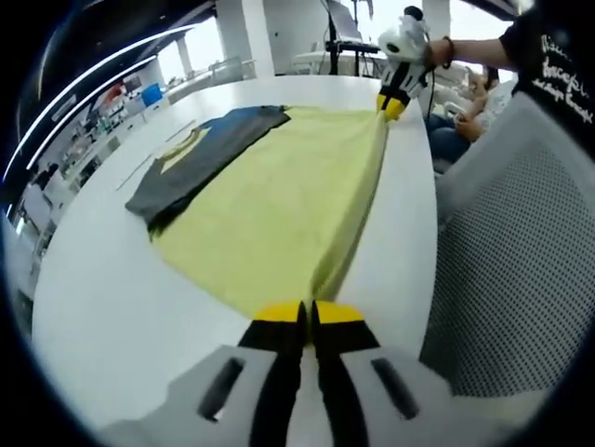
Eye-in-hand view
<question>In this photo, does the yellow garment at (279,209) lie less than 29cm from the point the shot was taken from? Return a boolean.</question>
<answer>true</answer>
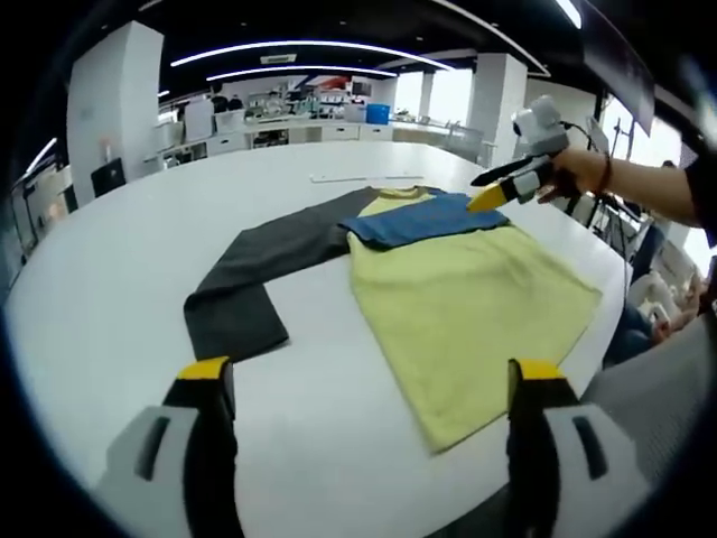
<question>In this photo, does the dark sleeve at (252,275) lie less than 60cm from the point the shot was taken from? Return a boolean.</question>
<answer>true</answer>
